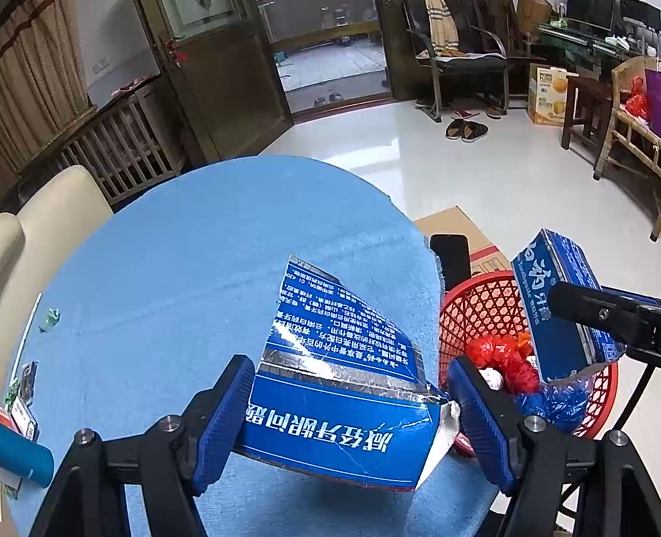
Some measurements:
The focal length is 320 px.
What's the depth of the red basket located at [484, 304] in this frame (cm)?
roughly 38 cm
If I'm looking through this camera, how far away is pixel [293, 253] (cm)?
roughly 39 cm
Pixel [414, 318] is how far from pixel [285, 15] (cm)?
roughly 266 cm
Is the gap between the camera and the blue cloth table located at [184, 273] smaller than 92 cm?
yes
